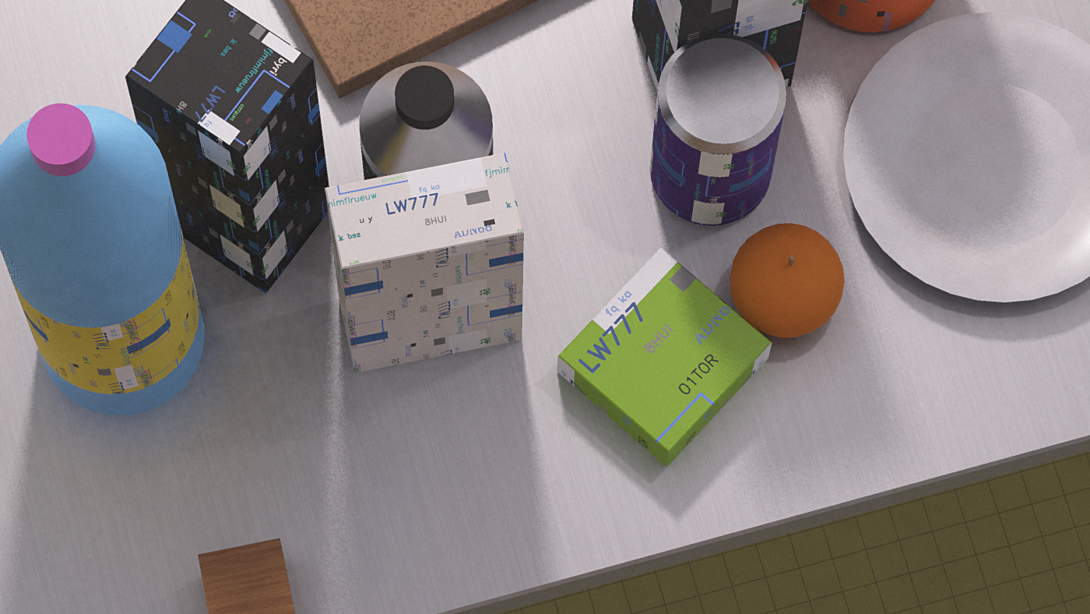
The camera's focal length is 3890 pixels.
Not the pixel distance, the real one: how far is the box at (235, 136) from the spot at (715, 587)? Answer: They're about 1.12 meters apart.
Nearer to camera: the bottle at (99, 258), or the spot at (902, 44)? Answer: Going with the bottle at (99, 258).
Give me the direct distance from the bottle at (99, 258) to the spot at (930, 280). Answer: Roughly 0.48 meters in a straight line.
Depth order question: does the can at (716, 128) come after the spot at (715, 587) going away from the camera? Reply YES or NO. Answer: NO.
